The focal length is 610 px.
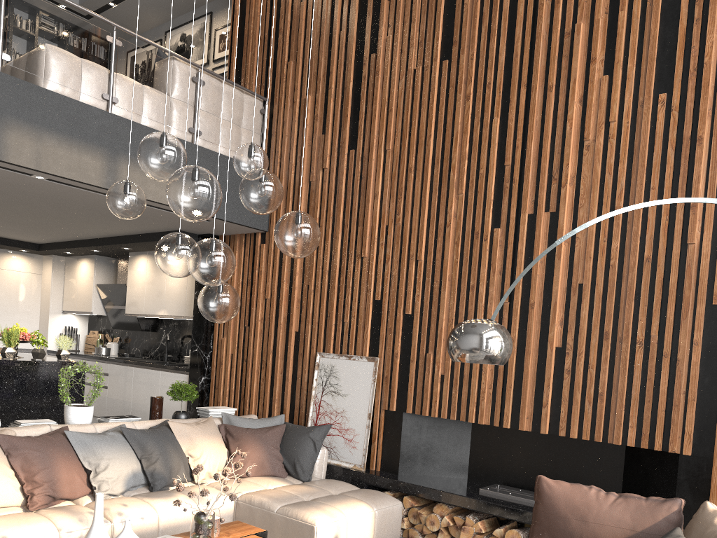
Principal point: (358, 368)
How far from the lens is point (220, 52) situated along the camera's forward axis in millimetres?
7590

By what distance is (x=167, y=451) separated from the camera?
461 centimetres

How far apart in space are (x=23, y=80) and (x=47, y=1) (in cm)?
490

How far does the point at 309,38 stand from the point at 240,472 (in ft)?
13.9

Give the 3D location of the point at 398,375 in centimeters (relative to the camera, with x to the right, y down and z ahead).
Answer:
(35, 6, 528)

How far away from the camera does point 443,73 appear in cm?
504

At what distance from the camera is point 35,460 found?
153 inches

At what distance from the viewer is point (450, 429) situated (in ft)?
17.4

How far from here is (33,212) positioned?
6234 millimetres

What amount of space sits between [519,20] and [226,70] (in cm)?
417

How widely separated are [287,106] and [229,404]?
313 cm

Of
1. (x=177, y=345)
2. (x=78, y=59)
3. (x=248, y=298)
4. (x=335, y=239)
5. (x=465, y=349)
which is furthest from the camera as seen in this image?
(x=177, y=345)

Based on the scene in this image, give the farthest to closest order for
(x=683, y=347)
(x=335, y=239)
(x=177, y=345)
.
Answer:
(x=177, y=345)
(x=335, y=239)
(x=683, y=347)

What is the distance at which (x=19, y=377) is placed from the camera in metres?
6.02

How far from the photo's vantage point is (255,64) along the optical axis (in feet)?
21.2

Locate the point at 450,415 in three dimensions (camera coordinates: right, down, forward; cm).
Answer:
(74, 38, 496)

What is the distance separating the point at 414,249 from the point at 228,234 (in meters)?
2.43

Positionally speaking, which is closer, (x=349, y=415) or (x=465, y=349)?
(x=465, y=349)

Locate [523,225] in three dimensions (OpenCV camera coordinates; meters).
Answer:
(1.23, -1.07, 4.57)

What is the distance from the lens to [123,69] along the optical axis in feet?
16.5

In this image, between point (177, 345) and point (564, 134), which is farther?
point (177, 345)

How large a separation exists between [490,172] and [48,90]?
3.35 metres

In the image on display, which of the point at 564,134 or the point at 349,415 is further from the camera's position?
the point at 349,415
